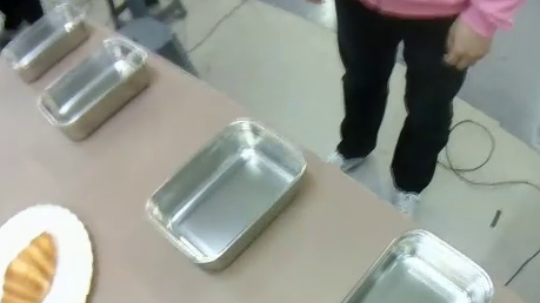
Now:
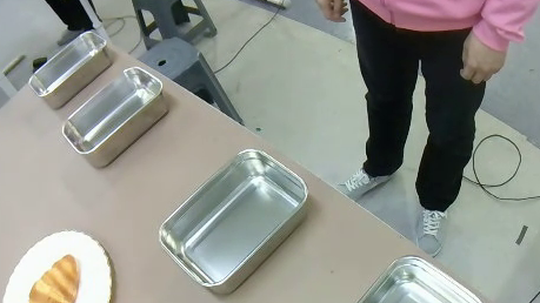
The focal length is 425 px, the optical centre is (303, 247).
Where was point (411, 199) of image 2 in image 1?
[385, 181]
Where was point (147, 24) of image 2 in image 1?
[117, 4]
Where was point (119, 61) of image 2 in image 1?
[96, 34]
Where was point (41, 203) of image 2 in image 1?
[15, 179]
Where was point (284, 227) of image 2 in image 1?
[281, 199]
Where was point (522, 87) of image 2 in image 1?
[496, 74]
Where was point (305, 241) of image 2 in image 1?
[300, 215]
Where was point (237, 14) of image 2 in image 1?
out of view
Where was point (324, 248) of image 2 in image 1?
[320, 222]
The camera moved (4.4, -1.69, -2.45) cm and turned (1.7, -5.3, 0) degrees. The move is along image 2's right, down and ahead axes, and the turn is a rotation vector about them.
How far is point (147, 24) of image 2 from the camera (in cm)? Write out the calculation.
Same point in image 1: (117, 4)
Lens distortion: too large to triangulate
Depth by eye ≈ 240.4 cm
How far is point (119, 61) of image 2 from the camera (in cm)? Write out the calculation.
Same point in image 1: (96, 34)
Lens distortion: too large to triangulate
Depth by eye ≈ 80.2 cm
